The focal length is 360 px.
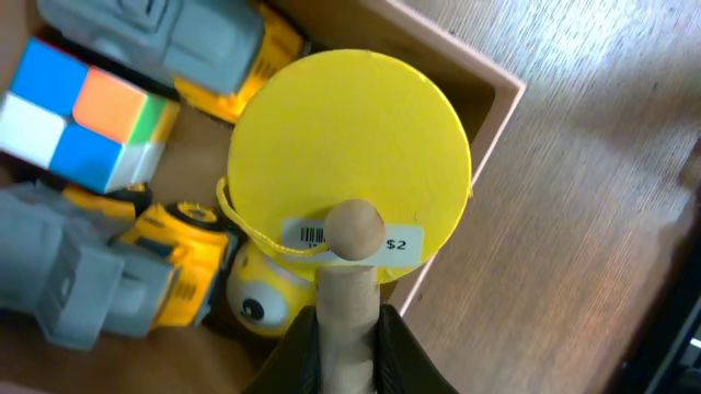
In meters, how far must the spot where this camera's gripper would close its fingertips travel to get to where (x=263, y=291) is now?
0.086

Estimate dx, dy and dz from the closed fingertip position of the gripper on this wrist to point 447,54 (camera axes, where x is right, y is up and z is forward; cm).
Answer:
(3.3, 8.1, 2.2)

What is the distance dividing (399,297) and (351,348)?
0.061 m

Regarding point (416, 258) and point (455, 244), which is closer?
point (416, 258)

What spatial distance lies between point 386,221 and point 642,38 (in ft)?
0.900

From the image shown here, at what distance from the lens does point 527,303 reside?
0.263 meters

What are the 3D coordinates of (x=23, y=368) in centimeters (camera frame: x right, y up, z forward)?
(-12.4, -6.5, 13.4)

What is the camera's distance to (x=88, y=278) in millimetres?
140

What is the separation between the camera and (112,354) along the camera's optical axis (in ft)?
0.507

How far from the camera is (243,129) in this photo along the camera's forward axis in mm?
76

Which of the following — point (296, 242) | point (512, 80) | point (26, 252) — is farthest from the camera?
point (26, 252)

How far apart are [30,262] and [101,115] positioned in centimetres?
6.8

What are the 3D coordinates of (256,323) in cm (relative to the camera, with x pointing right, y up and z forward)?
(-4.7, -6.2, 17.6)

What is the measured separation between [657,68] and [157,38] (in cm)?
31.2

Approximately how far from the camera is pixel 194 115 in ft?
0.674

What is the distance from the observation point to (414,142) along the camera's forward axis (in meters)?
0.077

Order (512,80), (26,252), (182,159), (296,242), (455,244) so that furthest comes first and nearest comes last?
1. (455,244)
2. (182,159)
3. (26,252)
4. (512,80)
5. (296,242)

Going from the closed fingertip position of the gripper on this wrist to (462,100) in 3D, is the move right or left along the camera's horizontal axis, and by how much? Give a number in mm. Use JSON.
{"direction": "right", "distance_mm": 47}

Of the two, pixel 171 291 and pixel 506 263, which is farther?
pixel 506 263

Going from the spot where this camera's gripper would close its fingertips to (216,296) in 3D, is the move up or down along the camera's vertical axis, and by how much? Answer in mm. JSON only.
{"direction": "down", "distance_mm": 22}

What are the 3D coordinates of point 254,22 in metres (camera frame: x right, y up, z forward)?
(-0.039, 0.070, 0.141)

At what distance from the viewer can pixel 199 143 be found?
0.208 metres

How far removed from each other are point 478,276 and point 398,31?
0.622 ft

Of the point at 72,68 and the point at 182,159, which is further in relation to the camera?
the point at 182,159

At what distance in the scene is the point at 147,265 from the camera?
5.90 inches

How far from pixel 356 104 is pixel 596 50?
245 mm

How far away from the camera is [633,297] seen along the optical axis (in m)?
0.275
